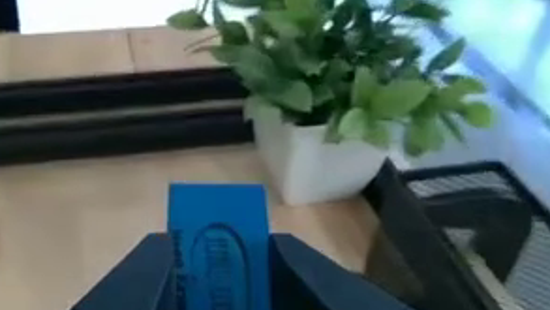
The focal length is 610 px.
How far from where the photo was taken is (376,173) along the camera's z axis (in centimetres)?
39.1

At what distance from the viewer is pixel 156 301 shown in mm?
77

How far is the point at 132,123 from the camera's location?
1.349 feet

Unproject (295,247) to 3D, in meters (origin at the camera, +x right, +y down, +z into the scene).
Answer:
(0.003, 0.015, 0.101)

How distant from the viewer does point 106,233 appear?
1.141 ft

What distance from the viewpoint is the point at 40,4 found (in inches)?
90.59

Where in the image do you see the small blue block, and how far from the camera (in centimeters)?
(216, 309), 9.8 centimeters

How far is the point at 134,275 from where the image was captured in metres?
0.084

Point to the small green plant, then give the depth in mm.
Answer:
(344, 53), 315 mm

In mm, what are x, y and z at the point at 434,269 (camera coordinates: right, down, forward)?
(71, 53, 297)

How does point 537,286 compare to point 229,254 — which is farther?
point 537,286

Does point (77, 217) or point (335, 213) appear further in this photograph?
point (335, 213)

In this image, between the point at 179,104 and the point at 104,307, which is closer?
the point at 104,307

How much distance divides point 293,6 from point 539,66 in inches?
90.95

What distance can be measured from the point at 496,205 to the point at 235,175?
16.8cm

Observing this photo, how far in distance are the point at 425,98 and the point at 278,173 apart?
107 millimetres

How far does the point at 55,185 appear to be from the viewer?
0.372 meters

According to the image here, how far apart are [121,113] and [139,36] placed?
0.132m

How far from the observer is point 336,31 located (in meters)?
0.315
